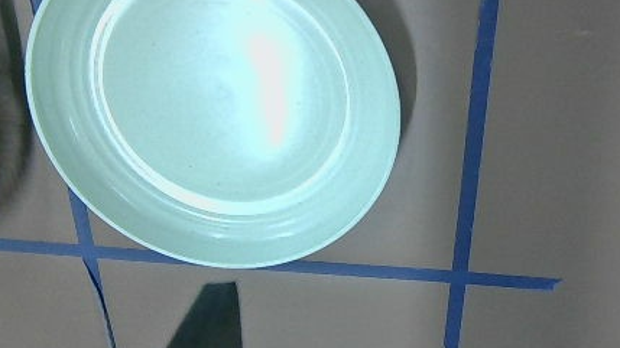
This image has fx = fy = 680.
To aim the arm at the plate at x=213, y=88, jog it 0.114m to the left and 0.018m up.
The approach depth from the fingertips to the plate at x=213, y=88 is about 0.213m.
